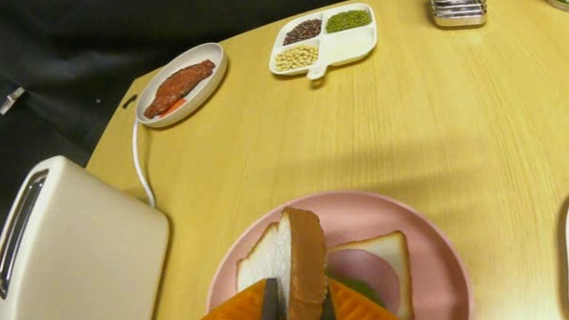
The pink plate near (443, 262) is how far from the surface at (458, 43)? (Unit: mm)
292 mm
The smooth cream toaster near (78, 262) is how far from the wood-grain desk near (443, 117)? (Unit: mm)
361 mm
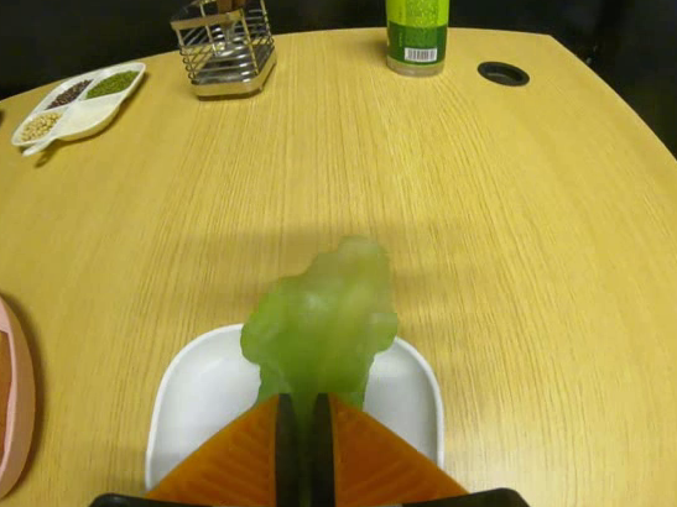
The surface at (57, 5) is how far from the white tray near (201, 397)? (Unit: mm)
635 mm
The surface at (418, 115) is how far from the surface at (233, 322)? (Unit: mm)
240 mm
